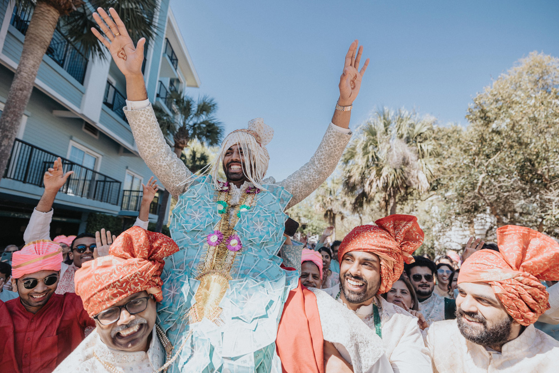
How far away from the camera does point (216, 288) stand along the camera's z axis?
2012mm

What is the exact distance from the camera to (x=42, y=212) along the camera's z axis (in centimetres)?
304

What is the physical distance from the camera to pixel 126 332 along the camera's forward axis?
1.86 metres

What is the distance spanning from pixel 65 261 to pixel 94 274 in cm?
411

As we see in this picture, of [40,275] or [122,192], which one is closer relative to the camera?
[40,275]

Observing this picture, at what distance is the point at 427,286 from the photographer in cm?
423

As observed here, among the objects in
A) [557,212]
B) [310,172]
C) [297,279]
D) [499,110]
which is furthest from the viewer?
[499,110]

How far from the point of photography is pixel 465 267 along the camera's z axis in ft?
7.93

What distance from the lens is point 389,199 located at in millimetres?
14570

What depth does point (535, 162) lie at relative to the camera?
848 centimetres

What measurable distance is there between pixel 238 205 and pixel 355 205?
565 inches

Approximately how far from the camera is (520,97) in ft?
30.5

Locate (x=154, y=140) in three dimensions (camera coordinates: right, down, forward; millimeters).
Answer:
(-890, -328, 2357)

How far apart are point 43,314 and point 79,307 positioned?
0.25m

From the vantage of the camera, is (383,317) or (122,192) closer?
(383,317)

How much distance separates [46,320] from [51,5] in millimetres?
7309

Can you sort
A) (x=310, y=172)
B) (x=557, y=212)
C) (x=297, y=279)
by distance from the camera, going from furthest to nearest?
(x=557, y=212), (x=310, y=172), (x=297, y=279)

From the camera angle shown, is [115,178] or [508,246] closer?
[508,246]

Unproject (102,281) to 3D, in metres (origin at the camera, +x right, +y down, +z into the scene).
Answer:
(-0.96, 0.52, 1.79)

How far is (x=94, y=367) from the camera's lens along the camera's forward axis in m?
1.88

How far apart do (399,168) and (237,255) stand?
42.9 feet

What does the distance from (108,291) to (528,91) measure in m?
11.7

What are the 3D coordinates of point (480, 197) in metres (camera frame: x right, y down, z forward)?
(5.86, 0.32, 9.65)
